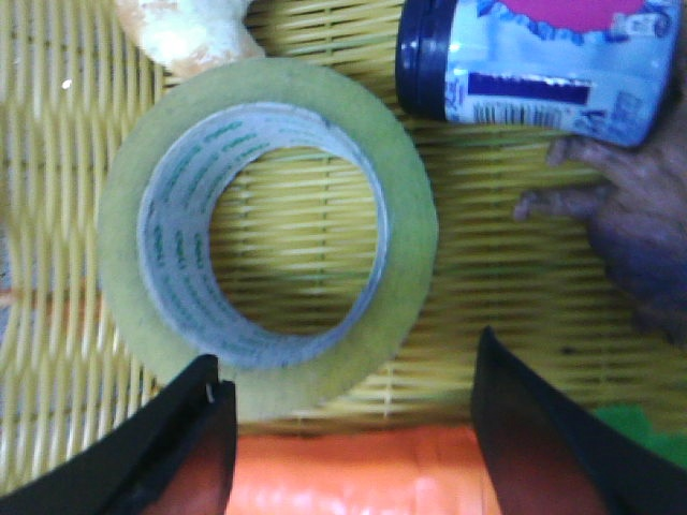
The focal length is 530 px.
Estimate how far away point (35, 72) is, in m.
0.194
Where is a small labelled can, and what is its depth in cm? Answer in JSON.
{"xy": [583, 67], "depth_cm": 15.5}
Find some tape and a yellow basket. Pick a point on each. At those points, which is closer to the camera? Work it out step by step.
Tape: at (244, 109), depth: about 17.2 cm
Yellow basket: at (77, 85), depth: about 20.4 cm
Depths: 17.2 < 20.4
Answer: tape
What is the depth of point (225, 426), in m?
0.109
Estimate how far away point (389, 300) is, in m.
0.160
